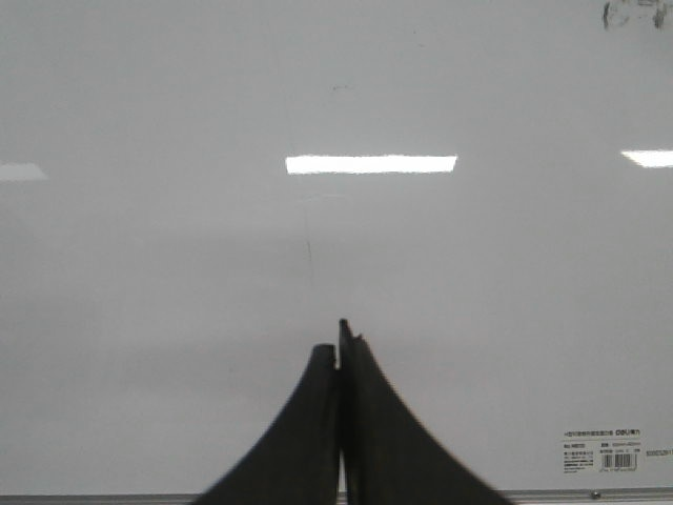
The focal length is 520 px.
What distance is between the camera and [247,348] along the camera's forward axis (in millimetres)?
318

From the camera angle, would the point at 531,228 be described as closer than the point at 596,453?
Yes

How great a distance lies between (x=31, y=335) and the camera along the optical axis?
318mm

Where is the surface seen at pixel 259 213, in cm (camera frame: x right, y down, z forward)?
(-4.4, -1.6, 30.8)

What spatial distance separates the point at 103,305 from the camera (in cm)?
31.5

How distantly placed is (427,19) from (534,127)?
8.9 cm

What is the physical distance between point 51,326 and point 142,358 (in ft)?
0.190

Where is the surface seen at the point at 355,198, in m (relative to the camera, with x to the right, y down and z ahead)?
(0.014, -0.025, 0.308)

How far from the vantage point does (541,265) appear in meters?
0.314

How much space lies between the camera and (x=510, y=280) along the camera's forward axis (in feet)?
1.034

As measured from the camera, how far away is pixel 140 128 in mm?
304

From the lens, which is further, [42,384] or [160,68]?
[42,384]

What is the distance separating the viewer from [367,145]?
305mm

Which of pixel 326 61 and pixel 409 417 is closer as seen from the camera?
pixel 409 417

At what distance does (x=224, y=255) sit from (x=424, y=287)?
4.82 inches

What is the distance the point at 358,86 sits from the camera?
11.90 inches

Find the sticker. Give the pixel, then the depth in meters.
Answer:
(614, 450), 0.339 meters
